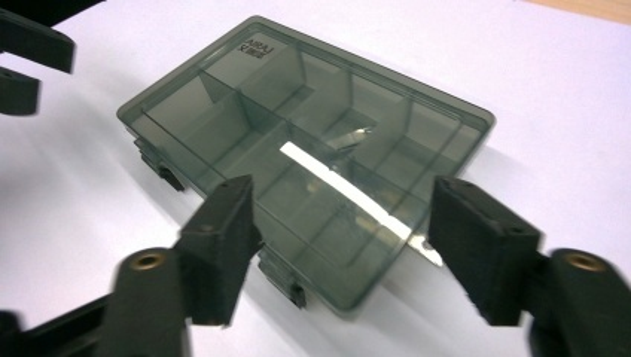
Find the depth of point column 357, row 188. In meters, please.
0.178
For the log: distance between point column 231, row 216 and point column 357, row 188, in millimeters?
111
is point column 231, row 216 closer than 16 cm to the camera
yes
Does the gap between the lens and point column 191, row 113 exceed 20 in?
no
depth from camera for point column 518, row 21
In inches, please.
11.3
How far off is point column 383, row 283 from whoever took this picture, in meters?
0.179
